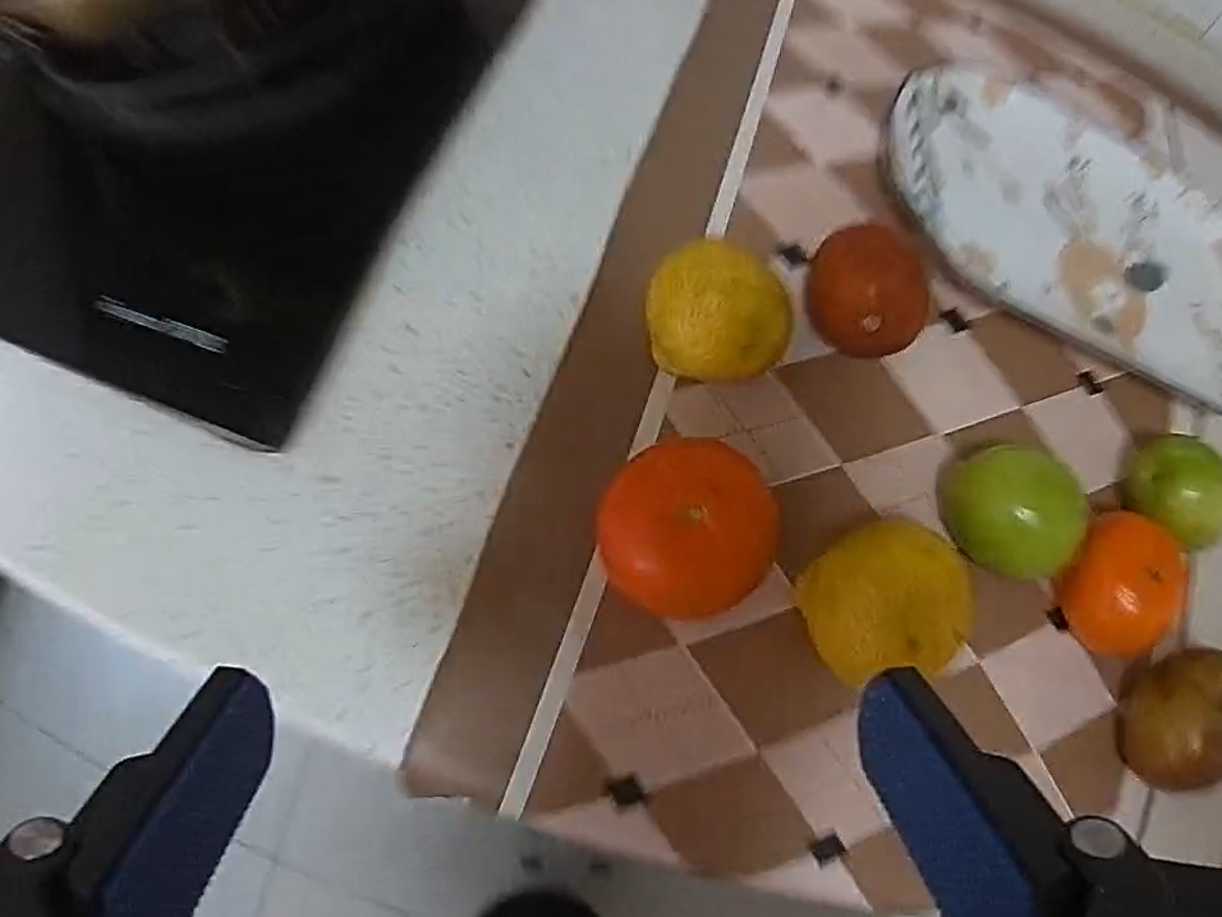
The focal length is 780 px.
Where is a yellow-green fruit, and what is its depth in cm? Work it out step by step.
Location: (716, 301)
Edges: (646, 310), (791, 310)
Size in the image = 791 - 646 = 145 px
True size ≈ 5.4 cm
Distance from the camera = focal length · true size / size in the image = 780 · 5.4 / 145 = 29.0 cm
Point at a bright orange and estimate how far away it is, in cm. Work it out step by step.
Location: (687, 521)
Edges: (597, 528), (777, 528)
Size in the image = 777 - 597 = 180 px
True size ≈ 6.1 cm
Distance from the camera = focal length · true size / size in the image = 780 · 6.1 / 180 = 26.4 cm
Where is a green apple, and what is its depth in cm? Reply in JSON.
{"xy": [1014, 509], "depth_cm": 25.9}
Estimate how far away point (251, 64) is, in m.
0.29
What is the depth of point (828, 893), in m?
0.25
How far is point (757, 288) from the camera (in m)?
0.27
